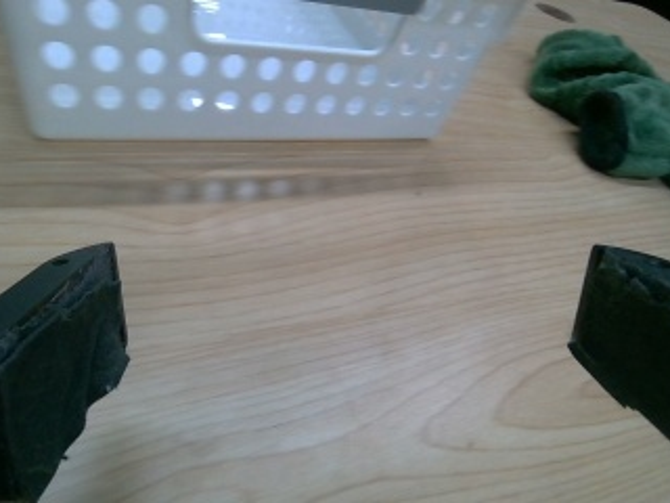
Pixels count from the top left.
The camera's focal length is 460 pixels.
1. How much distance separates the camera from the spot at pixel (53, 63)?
It's about 153 millimetres away.
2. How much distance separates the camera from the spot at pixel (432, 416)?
It's about 143 millimetres away.
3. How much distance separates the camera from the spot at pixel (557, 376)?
It's about 167 millimetres away.
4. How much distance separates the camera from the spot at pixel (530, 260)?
It's about 206 millimetres away.
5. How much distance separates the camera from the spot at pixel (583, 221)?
It's about 242 millimetres away.
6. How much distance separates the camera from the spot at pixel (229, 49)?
It's about 173 millimetres away.
